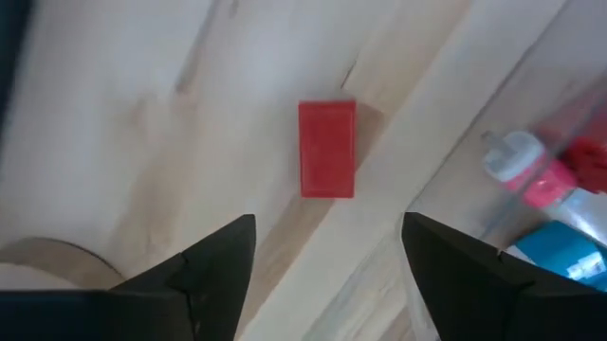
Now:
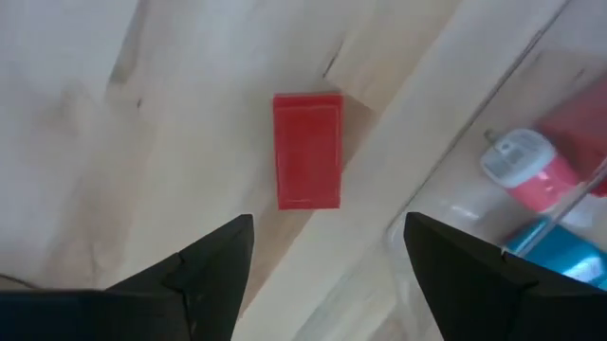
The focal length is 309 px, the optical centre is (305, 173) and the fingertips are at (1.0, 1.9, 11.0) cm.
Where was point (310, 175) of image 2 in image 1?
[329, 167]
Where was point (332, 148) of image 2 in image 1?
[347, 145]
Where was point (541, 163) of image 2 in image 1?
[530, 158]
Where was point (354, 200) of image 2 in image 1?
[368, 192]
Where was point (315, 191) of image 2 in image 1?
[333, 181]
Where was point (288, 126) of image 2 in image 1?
[311, 127]
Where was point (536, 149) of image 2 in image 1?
[526, 146]
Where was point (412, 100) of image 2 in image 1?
[418, 106]
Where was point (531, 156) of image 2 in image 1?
[522, 153]
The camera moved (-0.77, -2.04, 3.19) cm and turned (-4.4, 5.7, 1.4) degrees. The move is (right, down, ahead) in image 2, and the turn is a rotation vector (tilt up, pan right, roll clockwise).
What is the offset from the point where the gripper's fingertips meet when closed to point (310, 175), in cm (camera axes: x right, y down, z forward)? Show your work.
Same point in image 1: (329, 167)
Lens distortion: small
Without the rotation = (329, 167) rotated by (4.4, -5.7, -1.4) degrees = (298, 143)
Disparity in y = 143 − 175 = -32 px
Pixels from centre = 143 − 173 = -30 px
Depth = (focal length × move down − pixels from centre × move ahead) / disparity = (309 × (-2.04) − (-30) × 3.19) / (-32) = (-630.36 − (-95.7)) / (-32) = -534.66 / (-32) = 16.7 cm
Right of the camera = (x − centre x) × depth / focal length = (310 − 305) × 16.7 / 309 = 0.3 cm
Down from the camera = (y − centre y) × depth / focal length = (175 − 173) × 16.7 / 309 = 0.1 cm
Offset = (right, down, depth) − fingertips = (0.3, 0.1, 16.7) − (1.0, 1.9, 11.0) = (-0.7, -1.8, 5.7) cm
Between the fingers? no
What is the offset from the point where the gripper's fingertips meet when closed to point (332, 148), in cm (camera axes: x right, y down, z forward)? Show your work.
Same point in image 1: (347, 145)
Lens distortion: small
Without the rotation = (347, 145) rotated by (4.4, -5.7, -1.4) degrees = (315, 121)
Disparity in y = 121 − 148 = -27 px
Pixels from centre = 121 − 173 = -52 px
Depth = (focal length × move down − pixels from centre × move ahead) / disparity = (309 × (-2.04) − (-52) × 3.19) / (-27) = (-630.36 − (-165.88)) / (-27) = -464.48 / (-27) = 17.2 cm
Right of the camera = (x − centre x) × depth / focal length = (332 − 305) × 17.2 / 309 = 1.5 cm
Down from the camera = (y − centre y) × depth / focal length = (148 − 173) × 17.2 / 309 = -1.4 cm
Offset = (right, down, depth) − fingertips = (1.5, -1.4, 17.2) − (1.0, 1.9, 11.0) = (0.5, -3.3, 6.2) cm
Between the fingers? no
